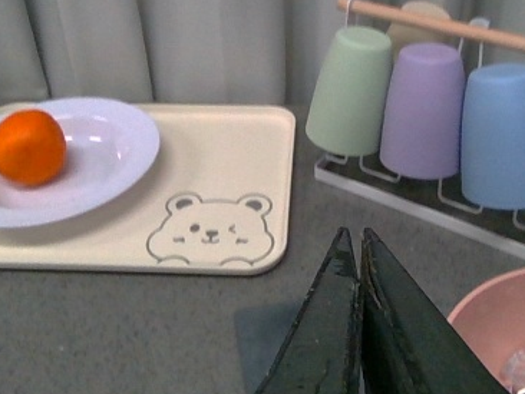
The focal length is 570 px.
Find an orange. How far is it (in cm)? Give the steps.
Pixel: (26, 148)
Edges: (26, 109), (26, 185)
Size in pixels = 185 − 109 = 76 px
Real size ≈ 7.8 cm
Depth = focal length × real size / size in pixels = 570 × 7.8 / 76 = 58.5 cm
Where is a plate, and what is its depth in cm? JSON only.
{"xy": [112, 138], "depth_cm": 66.2}
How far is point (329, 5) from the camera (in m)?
0.685
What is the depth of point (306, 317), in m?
0.077
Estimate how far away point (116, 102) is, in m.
0.699
